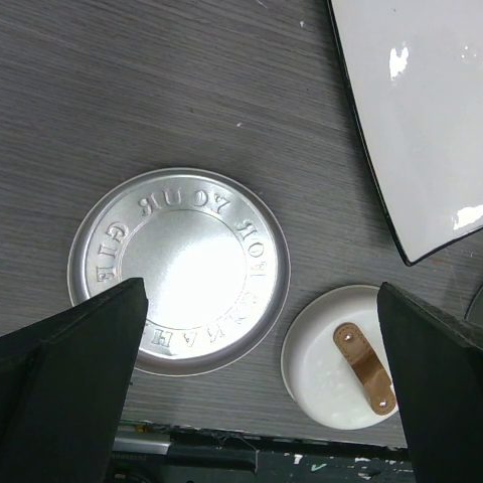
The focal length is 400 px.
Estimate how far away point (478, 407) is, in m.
0.079
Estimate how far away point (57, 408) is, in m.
0.086
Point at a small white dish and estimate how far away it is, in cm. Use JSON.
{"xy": [332, 357], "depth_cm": 27.0}
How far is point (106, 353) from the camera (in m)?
0.111
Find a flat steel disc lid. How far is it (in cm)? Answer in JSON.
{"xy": [181, 267], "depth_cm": 26.0}
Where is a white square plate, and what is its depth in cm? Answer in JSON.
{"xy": [468, 111], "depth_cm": 26.8}
